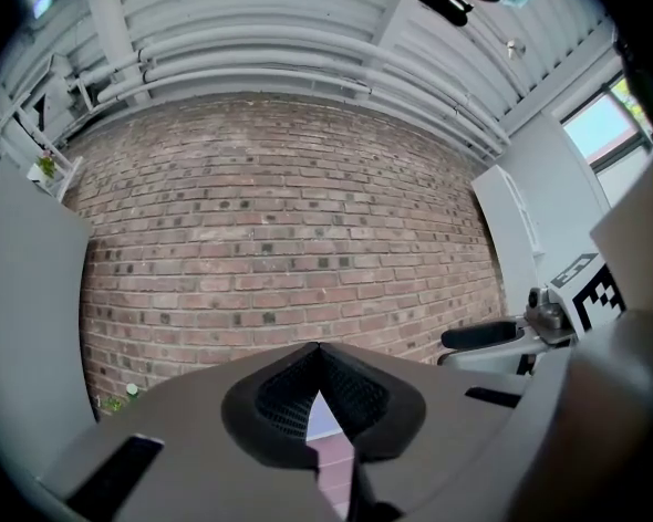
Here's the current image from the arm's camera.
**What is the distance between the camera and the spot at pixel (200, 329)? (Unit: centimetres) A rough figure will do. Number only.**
44

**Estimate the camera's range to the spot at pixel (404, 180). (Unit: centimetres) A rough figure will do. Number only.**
85

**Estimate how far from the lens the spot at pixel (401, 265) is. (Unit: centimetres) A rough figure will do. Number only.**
69

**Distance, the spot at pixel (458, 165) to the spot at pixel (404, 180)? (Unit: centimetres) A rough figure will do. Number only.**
94

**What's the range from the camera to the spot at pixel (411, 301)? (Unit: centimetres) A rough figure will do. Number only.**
66

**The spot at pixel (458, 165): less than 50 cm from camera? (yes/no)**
no

